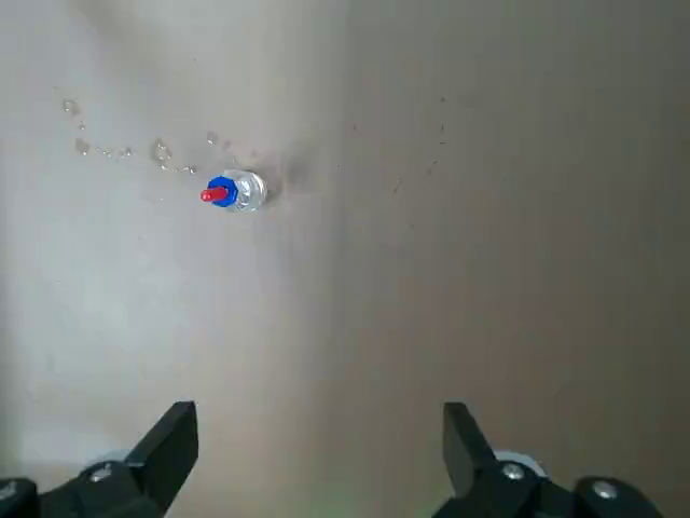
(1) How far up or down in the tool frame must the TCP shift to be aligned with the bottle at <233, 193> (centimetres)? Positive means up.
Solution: 9.4
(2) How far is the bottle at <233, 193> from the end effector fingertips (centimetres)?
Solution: 38.2
